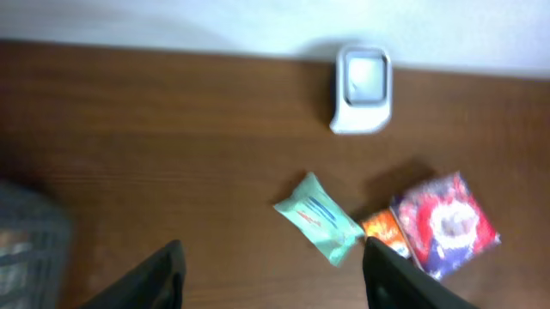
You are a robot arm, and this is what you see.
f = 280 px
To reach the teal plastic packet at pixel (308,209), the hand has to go right.
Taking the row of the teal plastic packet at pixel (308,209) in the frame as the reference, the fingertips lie below it.
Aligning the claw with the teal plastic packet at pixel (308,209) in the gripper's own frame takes 1.9 in to the right and 7.1 in down.
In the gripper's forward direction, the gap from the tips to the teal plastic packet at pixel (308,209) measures 10.4 in.
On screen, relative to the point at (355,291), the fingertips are higher.
